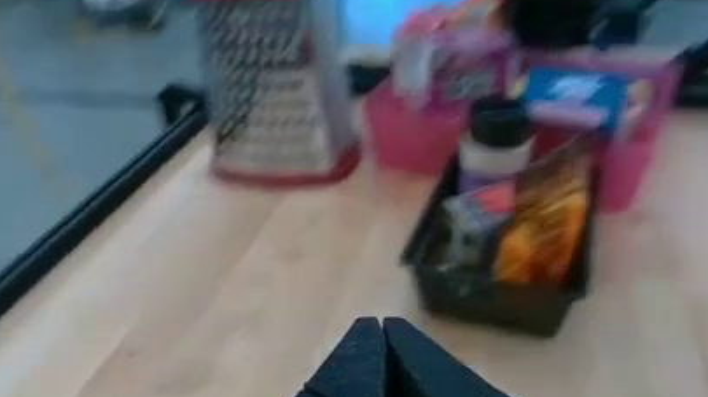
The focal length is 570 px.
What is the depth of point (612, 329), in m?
0.363
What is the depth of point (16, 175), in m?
2.469
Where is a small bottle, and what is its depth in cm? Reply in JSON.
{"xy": [497, 144], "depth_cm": 38.2}
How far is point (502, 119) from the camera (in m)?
0.376
